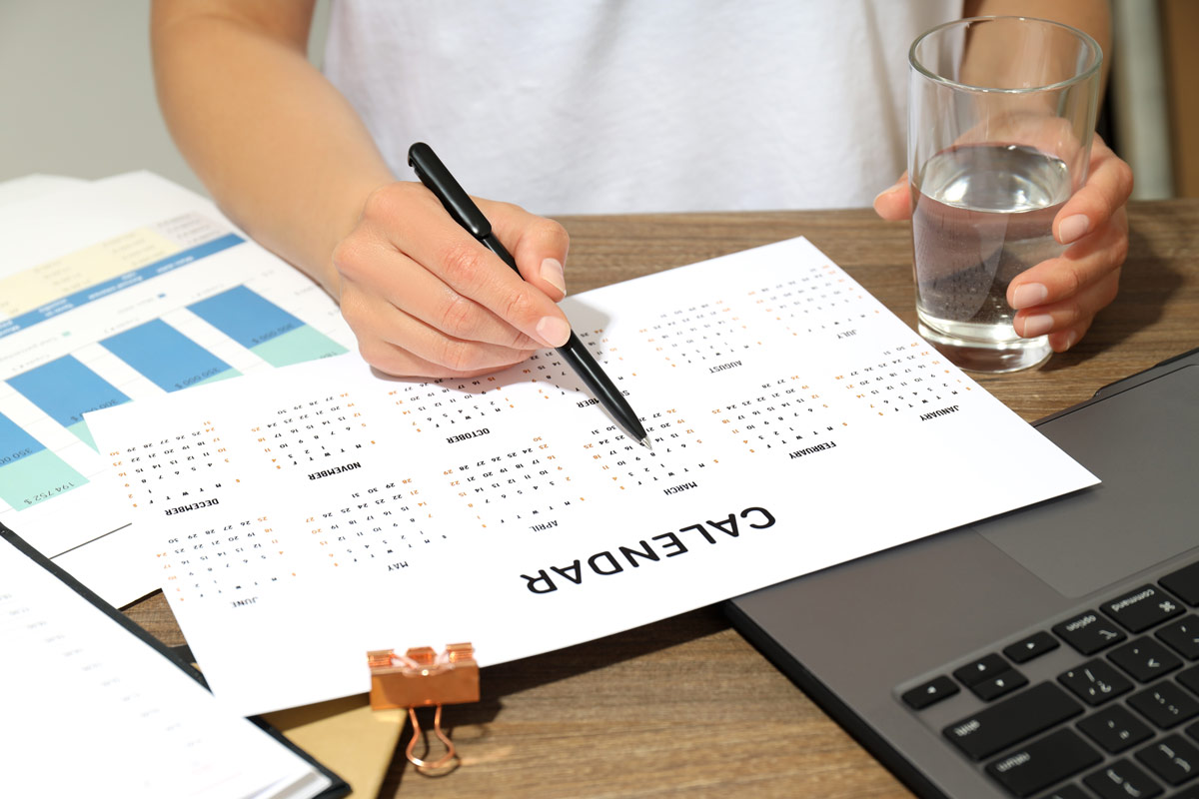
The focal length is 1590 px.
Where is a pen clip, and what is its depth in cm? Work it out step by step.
Pixel: (448, 190)
Endpoints: (412, 146), (486, 238)
Size in the image = √((486 − 412)² + (238 − 146)²) = 118 px
True size ≈ 4.1 cm
Distance = focal length × true size / size in the image = 1590 × 4.1 / 118 = 55.2 cm
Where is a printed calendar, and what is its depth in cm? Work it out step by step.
Pixel: (556, 475)
Endpoints: (152, 547), (1008, 410)
Size in the image = √((1008 − 152)² + (547 − 410)²) = 867 px
True size ≈ 27.0 cm
Distance = focal length × true size / size in the image = 1590 × 27.0 / 867 = 49.5 cm
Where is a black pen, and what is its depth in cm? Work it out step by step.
Pixel: (492, 242)
Endpoints: (413, 146), (649, 448)
Size in the image = √((649 − 413)² + (448 − 146)²) = 383 px
True size ≈ 13.2 cm
Distance = focal length × true size / size in the image = 1590 × 13.2 / 383 = 54.8 cm
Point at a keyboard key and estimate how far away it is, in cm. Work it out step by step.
Pixel: (1012, 720)
Endpoints: (953, 743), (1071, 698)
Size in the image = √((1071 − 953)² + (743 − 698)²) = 126 px
True size ≈ 3.3 cm
Distance = focal length × true size / size in the image = 1590 × 3.3 / 126 = 41.6 cm
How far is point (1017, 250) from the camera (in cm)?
54.2
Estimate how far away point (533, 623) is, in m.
0.448
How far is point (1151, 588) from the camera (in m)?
0.451
